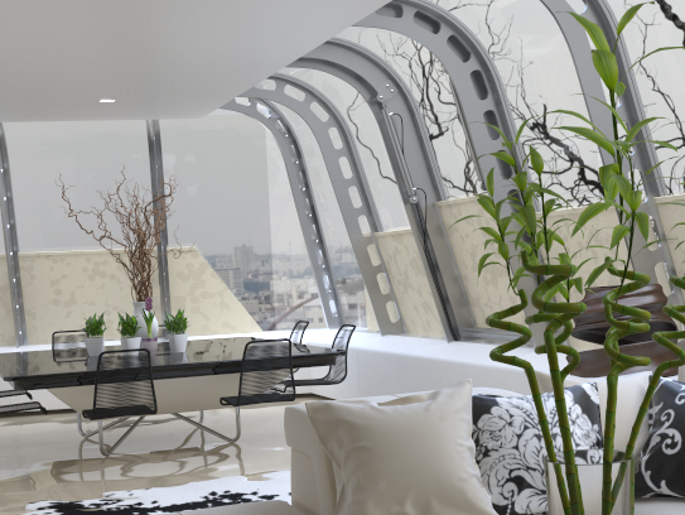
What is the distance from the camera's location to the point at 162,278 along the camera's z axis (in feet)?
40.3

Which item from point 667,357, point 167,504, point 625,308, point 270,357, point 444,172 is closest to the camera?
point 625,308

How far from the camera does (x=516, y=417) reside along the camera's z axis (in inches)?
155

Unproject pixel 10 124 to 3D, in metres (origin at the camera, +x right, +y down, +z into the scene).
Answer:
(-3.37, -1.35, 11.88)

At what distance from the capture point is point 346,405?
12.9ft

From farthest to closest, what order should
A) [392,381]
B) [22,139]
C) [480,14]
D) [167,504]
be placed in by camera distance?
[22,139], [392,381], [480,14], [167,504]

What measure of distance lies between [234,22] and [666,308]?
16.3 ft

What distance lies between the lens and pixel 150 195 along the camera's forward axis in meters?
12.4

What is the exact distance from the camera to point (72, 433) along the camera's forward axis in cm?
1050

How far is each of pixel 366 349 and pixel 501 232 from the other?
8.24 m

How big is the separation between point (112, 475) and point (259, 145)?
5096 millimetres

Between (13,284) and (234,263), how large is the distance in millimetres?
2317

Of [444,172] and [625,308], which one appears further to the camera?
[444,172]

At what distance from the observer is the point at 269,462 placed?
8.23 meters

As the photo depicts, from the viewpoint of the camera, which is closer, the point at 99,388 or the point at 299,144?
the point at 99,388

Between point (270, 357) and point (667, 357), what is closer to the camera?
point (667, 357)

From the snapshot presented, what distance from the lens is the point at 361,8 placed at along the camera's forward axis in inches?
260

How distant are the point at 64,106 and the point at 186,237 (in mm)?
2823

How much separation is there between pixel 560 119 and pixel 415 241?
238cm

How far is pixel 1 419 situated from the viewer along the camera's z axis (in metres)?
11.9

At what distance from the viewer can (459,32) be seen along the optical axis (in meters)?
7.94

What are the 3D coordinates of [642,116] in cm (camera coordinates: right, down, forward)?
(179, -84, 657)

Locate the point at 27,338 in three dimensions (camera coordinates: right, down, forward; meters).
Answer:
(-3.43, 0.90, 12.60)
